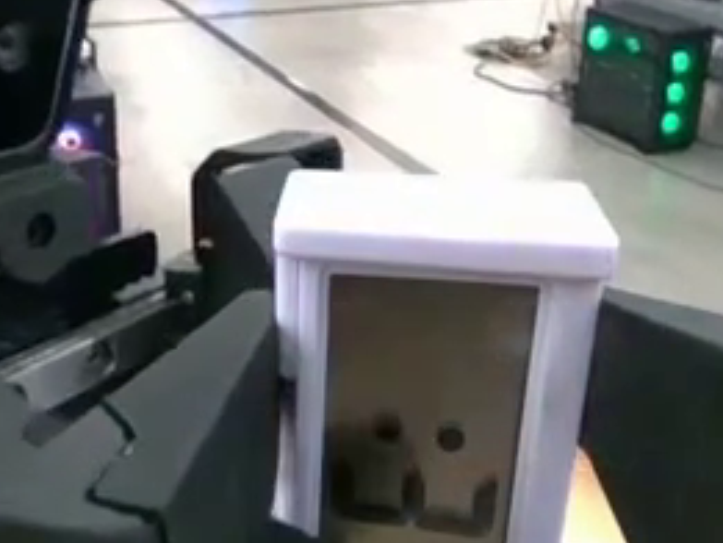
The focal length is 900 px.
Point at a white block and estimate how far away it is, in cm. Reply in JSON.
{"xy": [444, 270], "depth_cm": 8.9}
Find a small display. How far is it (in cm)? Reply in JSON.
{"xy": [430, 336], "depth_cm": 9.4}
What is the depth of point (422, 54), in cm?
446.6
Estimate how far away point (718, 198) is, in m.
3.02
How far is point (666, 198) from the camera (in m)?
3.01
